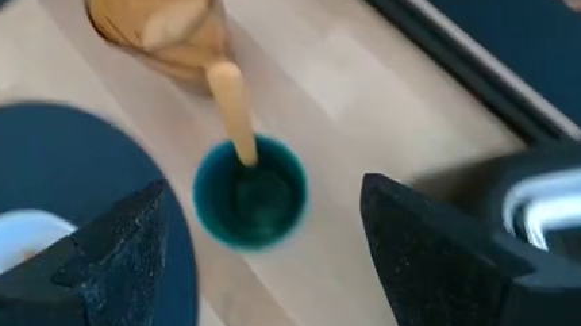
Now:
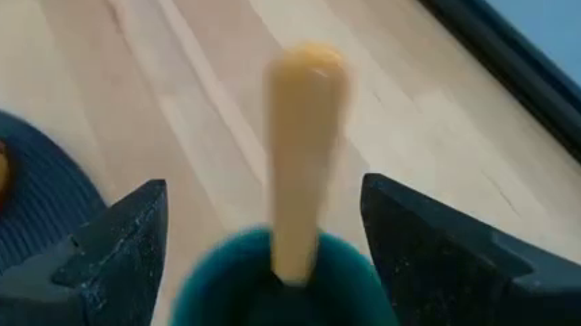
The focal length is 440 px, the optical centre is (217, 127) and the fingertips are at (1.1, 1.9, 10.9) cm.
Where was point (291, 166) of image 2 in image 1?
[234, 117]
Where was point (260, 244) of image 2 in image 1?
[229, 147]
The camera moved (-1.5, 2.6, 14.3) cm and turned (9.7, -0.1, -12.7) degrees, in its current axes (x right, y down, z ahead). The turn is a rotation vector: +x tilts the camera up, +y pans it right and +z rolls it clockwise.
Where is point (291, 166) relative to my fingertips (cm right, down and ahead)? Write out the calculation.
Same point in image 1: (234, 117)
Lens distortion: small
Without the rotation = (234, 117) rotated by (-9.7, 0.1, 12.7) degrees = (228, 195)
Parallax in x = 228 - 291 = -63 px
Pixels from centre = 228 - 217 = 11 px
Depth = (focal length * move right - pixels from centre * move ahead) / parallax = (440 * (-1.5) - 11 * 14.3) / (-63) = (-660 - 157.3) / (-63) = -817.3 / (-63) = 13.0 cm
Right of the camera = (x - centre x) * depth / focal length = (291 - 217) * 13.0 / 440 = 2.2 cm
Down from the camera = (y - centre y) * depth / focal length = (166 - 127) * 13.0 / 440 = 1.2 cm
Offset = (right, down, depth) - fingertips = (2.2, 1.2, 13.0) - (1.1, 1.9, 10.9) = (1.1, -0.7, 2.1) cm
Between the fingers? no
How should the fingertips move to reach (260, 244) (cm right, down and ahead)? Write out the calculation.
Same point in image 1: (229, 147)
Lens distortion: small
Without the rotation = (229, 147) rotated by (-9.7, 0.1, 12.7) degrees = (217, 225)
Parallax in x = 217 - 260 = -43 px
Pixels from centre = 217 - 217 = 0 px
Depth = (focal length * move right - pixels from centre * move ahead) / parallax = (440 * (-1.5) - 0 * 14.3) / (-43) = (-660 - 0) / (-43) = -660 / (-43) = 15.3 cm
Right of the camera = (x - centre x) * depth / focal length = (260 - 217) * 15.3 / 440 = 1.5 cm
Down from the camera = (y - centre y) * depth / focal length = (244 - 127) * 15.3 / 440 = 4.1 cm
Offset = (right, down, depth) - fingertips = (1.5, 4.1, 15.3) - (1.1, 1.9, 10.9) = (0.4, 2.2, 4.4) cm
Between the fingers? no
